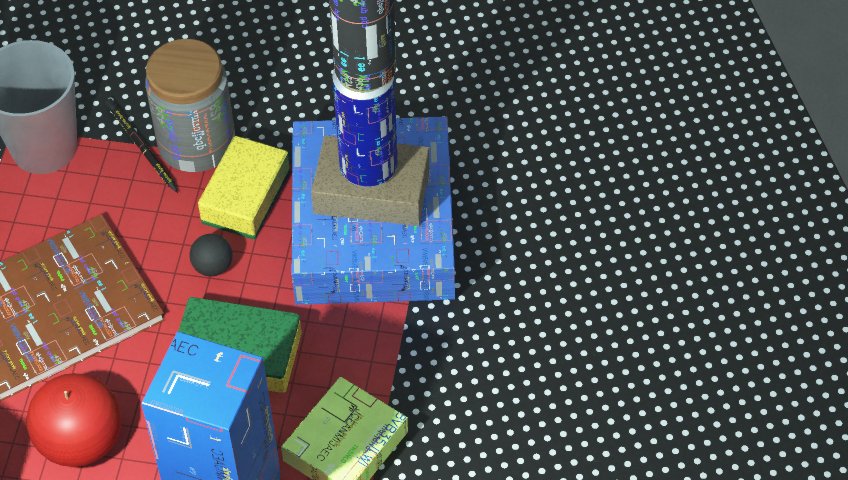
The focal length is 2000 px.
If I'm looking through this camera, how far away is the box at column 375, row 200?

roughly 181 cm

Say the depth of the surface at column 254, row 327.

roughly 180 cm

Is the can at column 366, row 133 at less than 400 cm from the camera?

yes

Give me the range from the camera to the jar at column 189, row 104.

roughly 185 cm

Camera distance of the surface at column 626, row 145?

roughly 195 cm

What's the distance from my viewpoint to the cup at column 32, row 90?

roughly 194 cm

Could you estimate how far the surface at column 726, row 224 is from the camera?

roughly 189 cm

